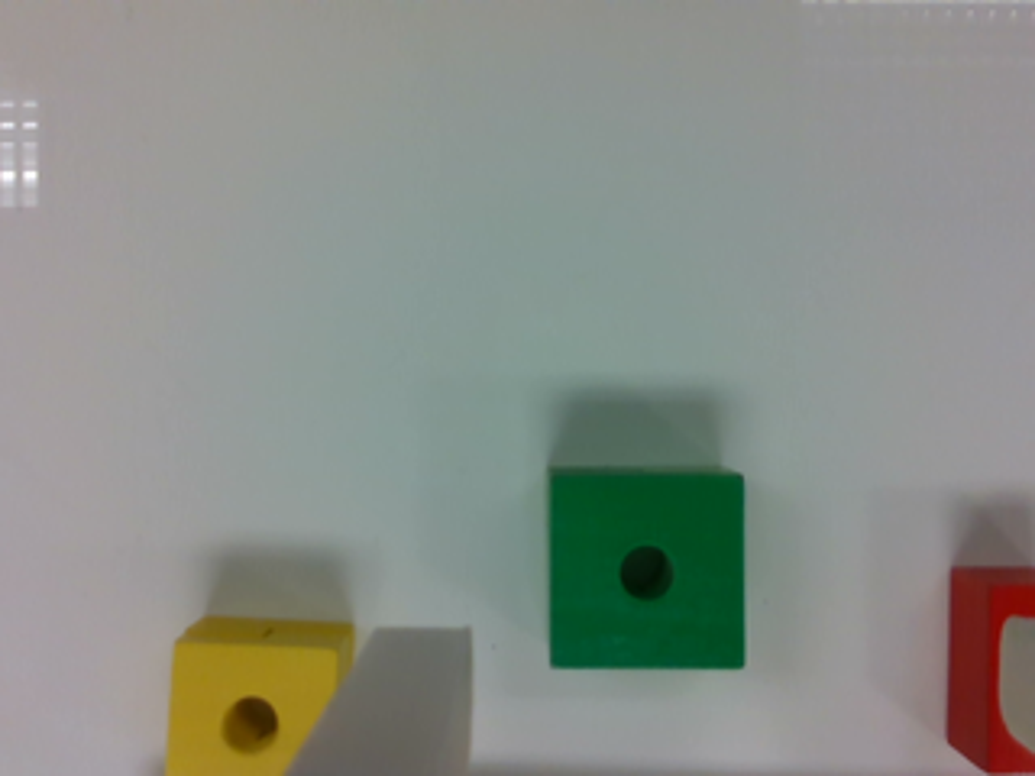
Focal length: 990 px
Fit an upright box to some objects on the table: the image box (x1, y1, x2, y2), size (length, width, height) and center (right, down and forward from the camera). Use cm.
1. green cube block: [550, 469, 747, 669], [6.1, 5.8, 2.8], [3.9, 5.5, 31.5] cm

